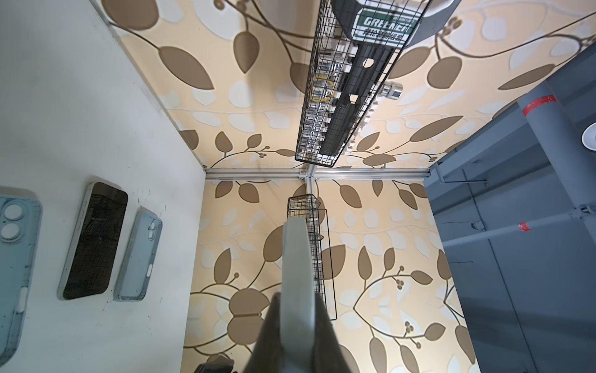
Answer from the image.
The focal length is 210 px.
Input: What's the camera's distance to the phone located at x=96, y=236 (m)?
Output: approx. 0.298 m
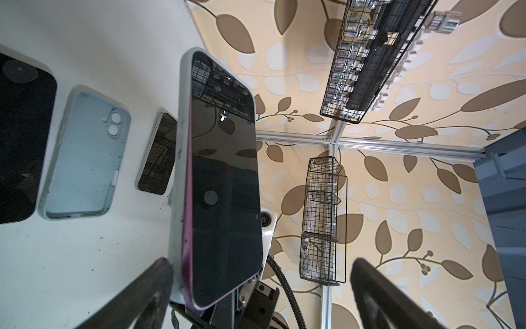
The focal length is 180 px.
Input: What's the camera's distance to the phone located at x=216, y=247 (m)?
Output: approx. 0.108 m
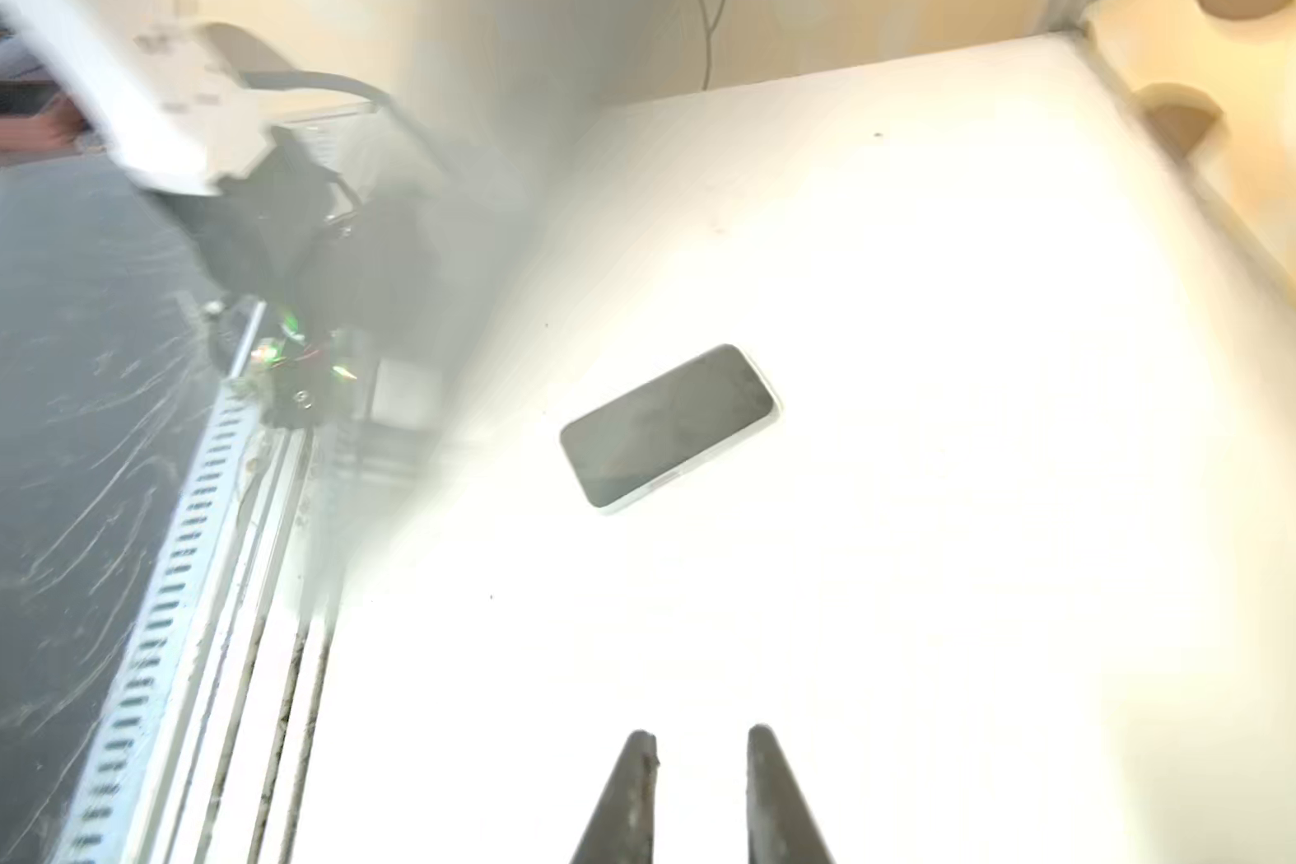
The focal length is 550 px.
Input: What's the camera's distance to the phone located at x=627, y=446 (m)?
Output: approx. 0.392 m
